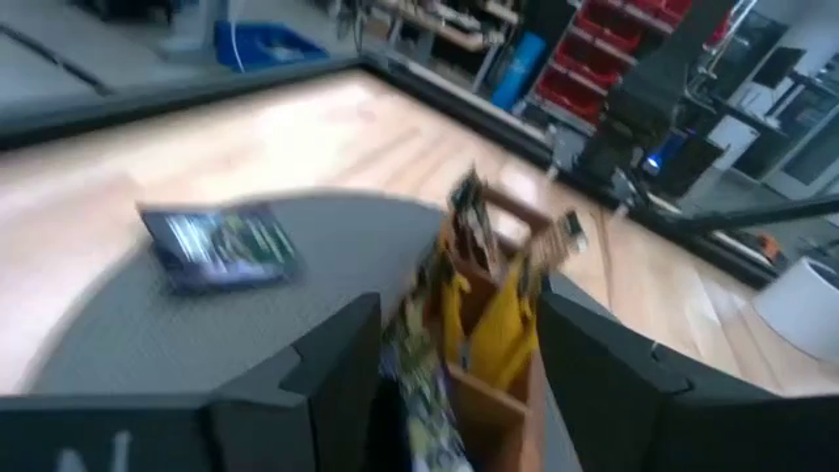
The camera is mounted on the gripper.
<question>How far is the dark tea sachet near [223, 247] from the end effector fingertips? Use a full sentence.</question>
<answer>The distance separating the dark tea sachet near [223, 247] from the fingertips is 0.174m.</answer>
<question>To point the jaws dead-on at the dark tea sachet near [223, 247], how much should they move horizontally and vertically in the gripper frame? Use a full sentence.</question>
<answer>In the gripper's frame, pointing the fingers straight at the dark tea sachet near [223, 247] calls for a shift of 0.121m to the left and 0.028m down.</answer>
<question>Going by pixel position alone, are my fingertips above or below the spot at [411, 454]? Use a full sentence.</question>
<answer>The fingertips appear above the spot at [411, 454] in the picture.</answer>
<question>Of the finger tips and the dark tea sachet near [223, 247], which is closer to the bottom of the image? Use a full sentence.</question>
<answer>The finger tips are nearer the bottom of the image than the dark tea sachet near [223, 247].</answer>
